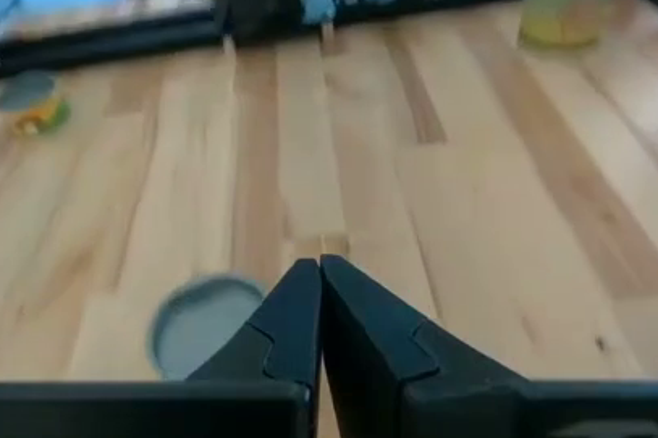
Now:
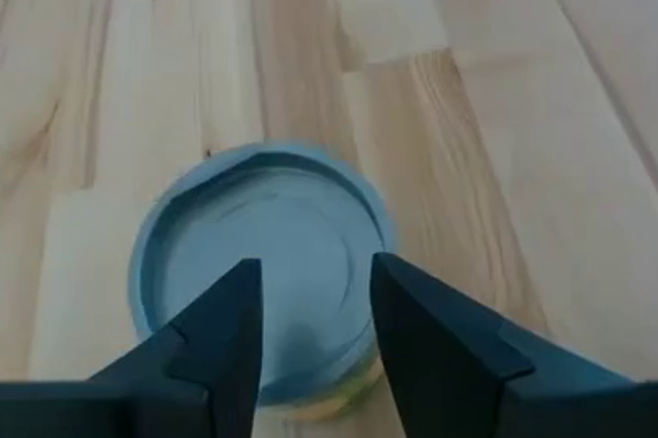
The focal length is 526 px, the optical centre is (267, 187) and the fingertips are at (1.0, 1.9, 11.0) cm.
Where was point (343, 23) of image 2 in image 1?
[288, 209]
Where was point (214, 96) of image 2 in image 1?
[204, 241]
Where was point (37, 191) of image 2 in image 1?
[79, 291]
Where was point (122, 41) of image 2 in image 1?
[149, 201]
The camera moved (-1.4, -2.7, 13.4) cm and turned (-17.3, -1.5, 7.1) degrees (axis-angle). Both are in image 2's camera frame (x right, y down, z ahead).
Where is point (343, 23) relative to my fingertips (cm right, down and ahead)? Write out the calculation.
Same point in image 1: (288, 209)
Lens distortion: small
Without the rotation = (288, 209) rotated by (17.3, 1.5, -7.1) degrees = (295, 44)
Parallax in x = 295 − 343 = -48 px
Pixels from centre = 295 − 267 = 28 px
Depth = (focal length × move right − pixels from centre × move ahead) / parallax = (526 × (-1.4) − 28 × 13.4) / (-48) = (-736.4 − 375.2) / (-48) = -1111.6 / (-48) = 23.2 cm
Right of the camera = (x − centre x) × depth / focal length = (343 − 267) × 23.2 / 526 = 3.4 cm
Down from the camera = (y − centre y) × depth / focal length = (23 − 187) × 23.2 / 526 = -7.2 cm
From the fingertips = (right, down, depth) − fingertips = (3.4, -7.2, 23.2) − (1.0, 1.9, 11.0) = (2.4, -9.1, 12.2) cm
Is that point where the fingertips would close? no
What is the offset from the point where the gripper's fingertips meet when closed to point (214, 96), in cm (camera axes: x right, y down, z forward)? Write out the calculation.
Same point in image 1: (204, 241)
Lens distortion: small
Without the rotation = (204, 241) rotated by (17.3, 1.5, -7.1) degrees = (215, 88)
Parallax in y = 88 − 96 = -8 px, too small to triangulate
Depth by eye ≈ 22.8 cm
Right of the camera = (x − centre x) × depth / focal length = (214 − 267) × 22.8 / 526 = -2.3 cm
Down from the camera = (y − centre y) × depth / focal length = (96 − 187) × 22.8 / 526 = -3.9 cm
From the fingertips = (right, down, depth) − fingertips = (-2.3, -3.9, 22.8) − (1.0, 1.9, 11.0) = (-3.3, -5.8, 11.8) cm
Is that point where the fingertips would close? no
